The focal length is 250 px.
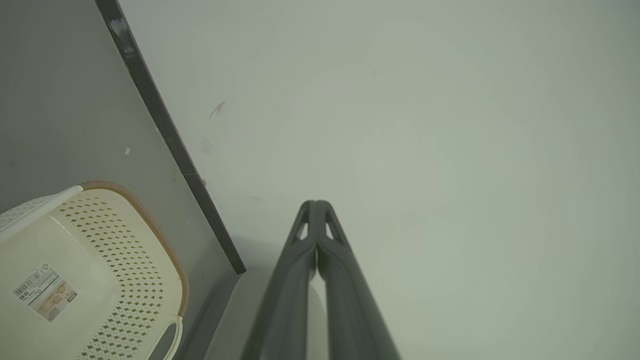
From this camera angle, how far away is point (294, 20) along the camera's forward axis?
1.444 feet

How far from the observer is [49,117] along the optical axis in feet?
1.200

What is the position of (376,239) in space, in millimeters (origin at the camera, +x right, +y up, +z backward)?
(161, -189, -709)

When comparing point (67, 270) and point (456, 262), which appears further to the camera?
point (456, 262)

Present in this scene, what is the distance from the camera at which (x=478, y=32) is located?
41.1 cm

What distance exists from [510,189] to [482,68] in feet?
0.983

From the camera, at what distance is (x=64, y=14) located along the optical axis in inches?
15.25

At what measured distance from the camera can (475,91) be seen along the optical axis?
0.463 metres

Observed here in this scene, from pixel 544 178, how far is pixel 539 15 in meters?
0.344

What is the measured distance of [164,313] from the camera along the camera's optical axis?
1.391 feet

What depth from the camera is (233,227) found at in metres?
0.754

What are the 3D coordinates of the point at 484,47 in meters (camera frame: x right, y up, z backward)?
(0.290, 0.224, -0.422)

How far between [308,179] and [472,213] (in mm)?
423

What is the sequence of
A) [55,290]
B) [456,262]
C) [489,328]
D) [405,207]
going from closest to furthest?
[55,290] < [405,207] < [456,262] < [489,328]

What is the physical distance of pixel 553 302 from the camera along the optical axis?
0.737 metres

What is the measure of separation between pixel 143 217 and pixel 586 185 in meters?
0.898

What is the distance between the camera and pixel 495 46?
1.373 feet

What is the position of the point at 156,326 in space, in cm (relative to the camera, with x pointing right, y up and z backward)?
(-28.2, -26.2, -40.9)

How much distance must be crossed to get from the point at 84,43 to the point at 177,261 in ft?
1.429

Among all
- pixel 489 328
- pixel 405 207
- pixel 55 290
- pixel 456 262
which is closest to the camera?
pixel 55 290

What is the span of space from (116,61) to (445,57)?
0.650m

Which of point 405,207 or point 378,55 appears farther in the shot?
point 405,207

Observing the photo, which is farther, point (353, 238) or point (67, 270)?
point (353, 238)
